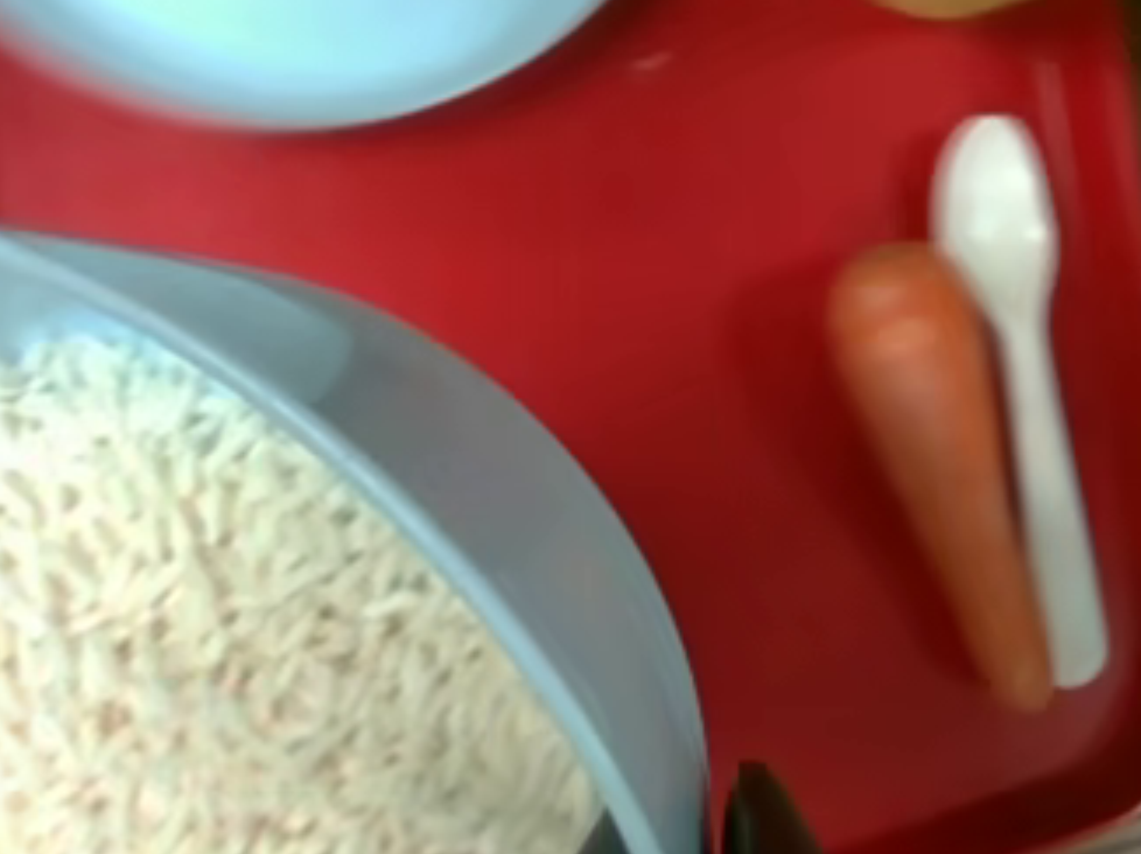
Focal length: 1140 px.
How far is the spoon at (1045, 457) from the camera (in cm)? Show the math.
Physical size ≈ 15.5 cm
Edge pixels: (971, 122), (1094, 675)
Size in the image = √((1094 − 971)² + (675 − 122)²) = 567 px
Distance = focal length × physical size ÷ size in the image = 1140 × 15.5 ÷ 567 = 31.2 cm
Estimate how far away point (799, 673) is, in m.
0.30
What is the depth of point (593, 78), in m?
0.28
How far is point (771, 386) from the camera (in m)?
0.30
